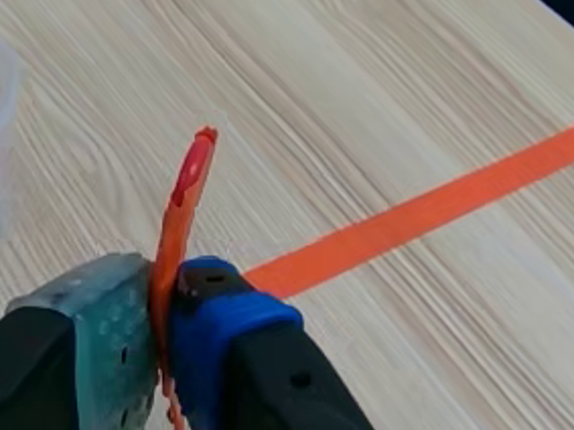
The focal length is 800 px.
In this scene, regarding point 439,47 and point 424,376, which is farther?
point 439,47

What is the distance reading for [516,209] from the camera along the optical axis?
39.6 centimetres

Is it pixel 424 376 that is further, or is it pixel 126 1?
pixel 126 1

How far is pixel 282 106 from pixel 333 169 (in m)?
0.048

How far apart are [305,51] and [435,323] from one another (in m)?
0.179

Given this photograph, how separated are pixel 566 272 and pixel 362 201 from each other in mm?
100

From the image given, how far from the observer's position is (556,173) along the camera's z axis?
41.7cm

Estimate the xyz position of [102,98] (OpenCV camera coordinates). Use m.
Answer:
(-0.093, -0.058, 0.398)

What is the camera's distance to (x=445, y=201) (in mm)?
392

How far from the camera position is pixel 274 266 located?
0.349m

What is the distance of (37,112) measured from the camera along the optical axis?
38.5 centimetres

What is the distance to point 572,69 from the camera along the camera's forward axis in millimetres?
475

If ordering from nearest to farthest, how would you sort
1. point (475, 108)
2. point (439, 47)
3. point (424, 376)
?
point (424, 376), point (475, 108), point (439, 47)

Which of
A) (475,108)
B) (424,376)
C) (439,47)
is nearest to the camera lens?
(424,376)

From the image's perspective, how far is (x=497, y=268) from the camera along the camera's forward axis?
0.370 meters

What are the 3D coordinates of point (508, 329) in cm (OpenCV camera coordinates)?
(9.6, 5.0, 34.9)

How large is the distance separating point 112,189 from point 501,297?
0.182 meters

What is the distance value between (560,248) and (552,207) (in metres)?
0.026

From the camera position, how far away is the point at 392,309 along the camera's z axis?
1.132 feet

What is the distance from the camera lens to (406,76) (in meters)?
0.447

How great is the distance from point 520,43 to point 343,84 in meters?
0.121

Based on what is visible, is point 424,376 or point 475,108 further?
point 475,108

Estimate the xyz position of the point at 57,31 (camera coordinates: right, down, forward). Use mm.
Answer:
(-123, -98, 424)
